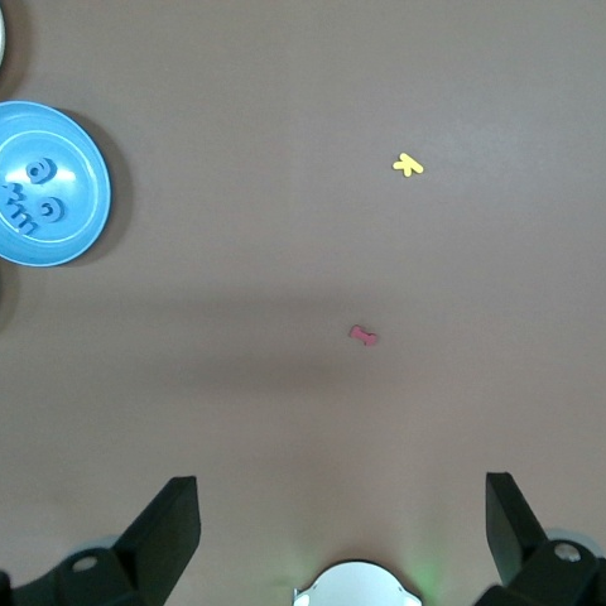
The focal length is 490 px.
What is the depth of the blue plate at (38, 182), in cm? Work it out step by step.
Physical size ≈ 19.6 cm
Edges: (39, 104), (39, 265)
Size in the image = 265 - 104 = 161 px
Distance from the camera = focal length × physical size / size in the image = 490 × 19.6 / 161 = 59.7 cm
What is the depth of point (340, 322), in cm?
64.7
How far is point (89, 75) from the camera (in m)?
0.593
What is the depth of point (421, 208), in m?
0.617
